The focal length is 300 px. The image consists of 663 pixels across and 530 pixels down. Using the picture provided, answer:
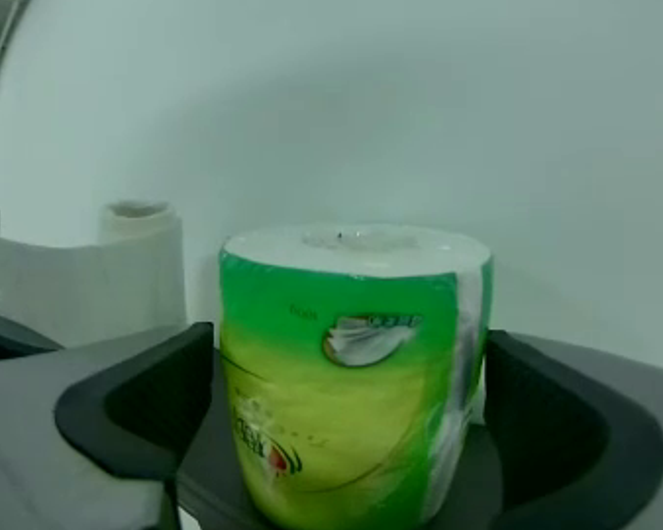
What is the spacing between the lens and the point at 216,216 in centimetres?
20.0

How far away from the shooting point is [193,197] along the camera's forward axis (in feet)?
0.686

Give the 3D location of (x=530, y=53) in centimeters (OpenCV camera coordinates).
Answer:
(9.2, -8.9, 9.4)

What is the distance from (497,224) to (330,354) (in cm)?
9.6

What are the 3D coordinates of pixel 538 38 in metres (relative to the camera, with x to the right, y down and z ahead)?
(0.096, -0.095, 0.090)

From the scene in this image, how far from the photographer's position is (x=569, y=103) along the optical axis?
93mm

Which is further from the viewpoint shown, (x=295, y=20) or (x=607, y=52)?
(x=295, y=20)

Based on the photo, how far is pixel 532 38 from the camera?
0.091 m

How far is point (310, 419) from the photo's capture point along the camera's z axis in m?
0.077

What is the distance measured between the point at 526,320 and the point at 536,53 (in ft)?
0.400

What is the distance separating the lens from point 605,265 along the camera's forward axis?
103mm

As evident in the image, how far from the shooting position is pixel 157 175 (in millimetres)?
229

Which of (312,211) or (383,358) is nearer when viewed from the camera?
(383,358)

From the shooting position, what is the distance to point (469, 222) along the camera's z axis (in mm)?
127

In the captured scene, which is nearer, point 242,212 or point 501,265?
point 501,265

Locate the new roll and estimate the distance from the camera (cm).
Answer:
[346,381], 7.3 cm

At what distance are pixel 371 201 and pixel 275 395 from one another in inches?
3.97

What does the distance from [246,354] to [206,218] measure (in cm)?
14.5
